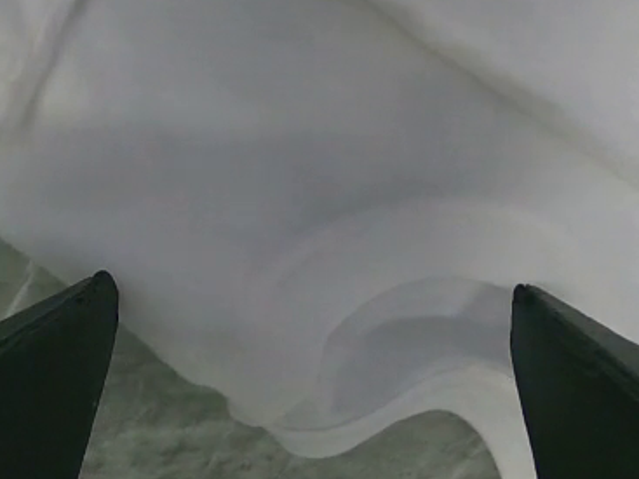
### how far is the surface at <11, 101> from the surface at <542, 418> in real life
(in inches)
approx. 5.2 in

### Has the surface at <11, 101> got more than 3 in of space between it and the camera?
yes

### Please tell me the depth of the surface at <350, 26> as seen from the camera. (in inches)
approx. 6.7 in

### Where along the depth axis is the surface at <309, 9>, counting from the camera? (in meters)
approx. 0.166 m

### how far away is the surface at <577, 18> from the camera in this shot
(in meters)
approx. 0.189 m

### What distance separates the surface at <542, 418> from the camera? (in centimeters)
approx. 12.5 cm

